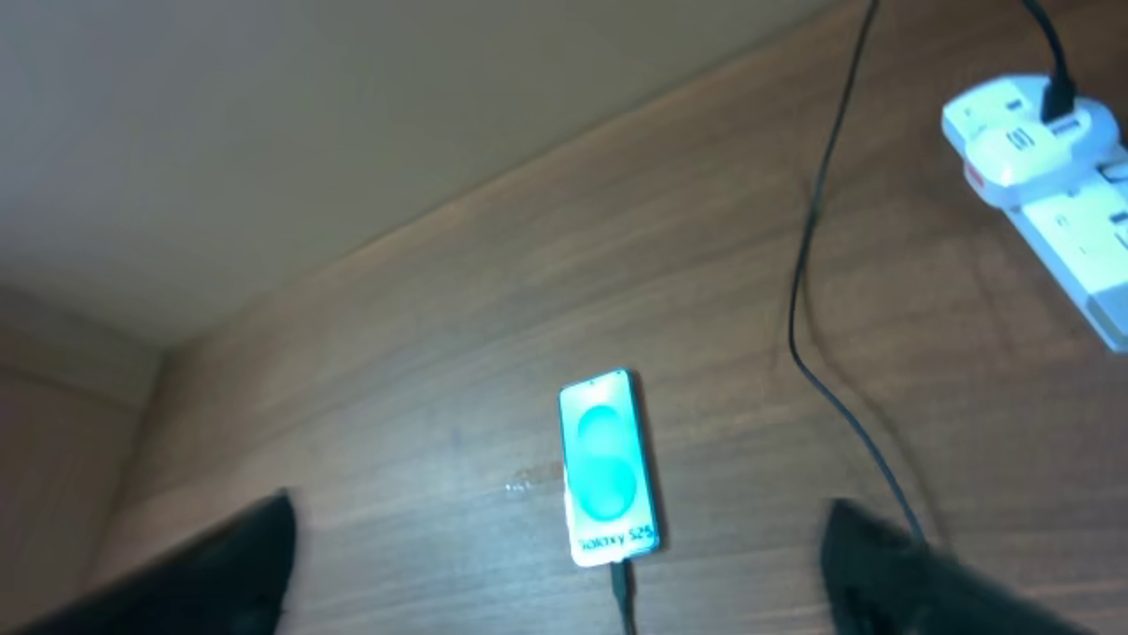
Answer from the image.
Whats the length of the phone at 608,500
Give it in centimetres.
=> 14.6
